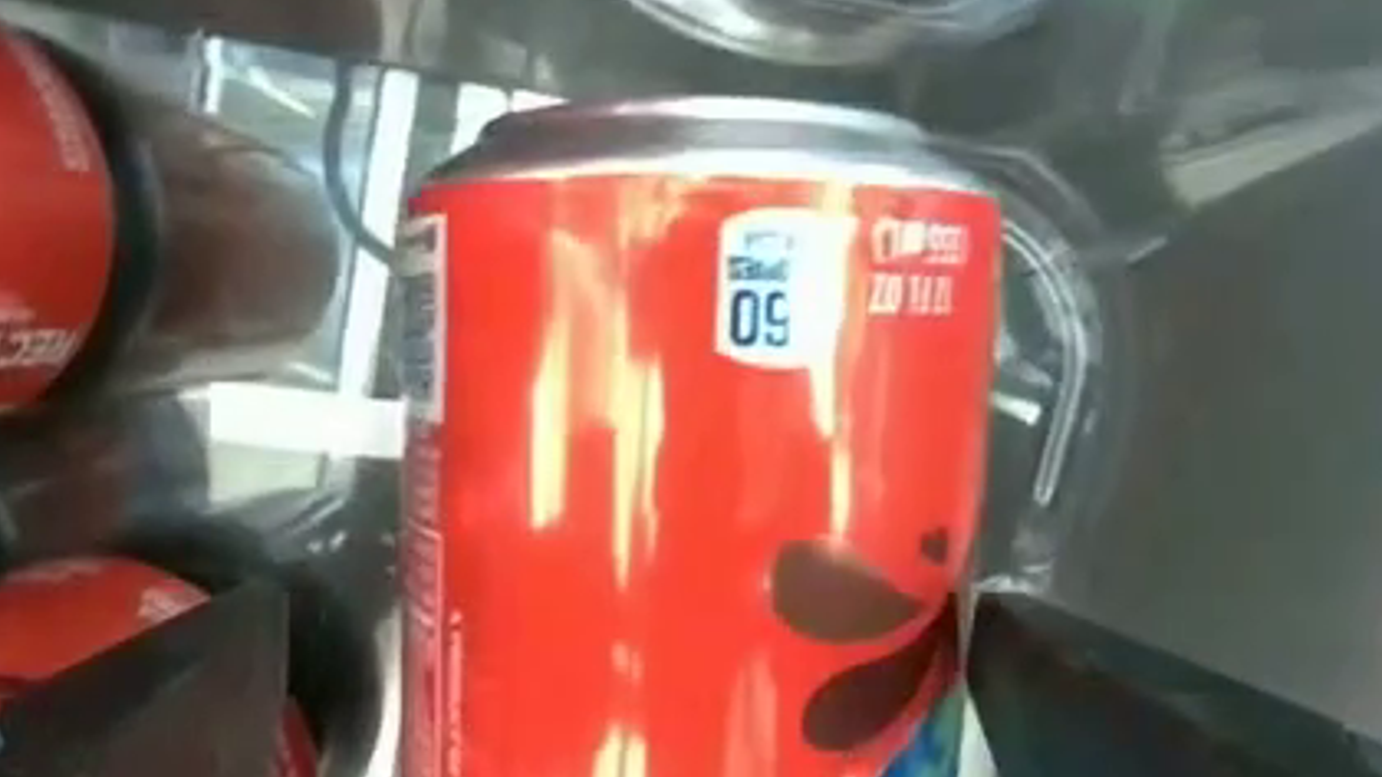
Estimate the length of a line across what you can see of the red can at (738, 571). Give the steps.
Real size ≈ 5.1 cm
Opposite edges: (408, 567), (967, 574)
Apparent size = √((967 - 408)² + (574 - 567)²) = 559 px
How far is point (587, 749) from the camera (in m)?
0.088
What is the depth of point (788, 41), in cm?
13.1
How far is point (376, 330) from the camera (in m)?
0.142
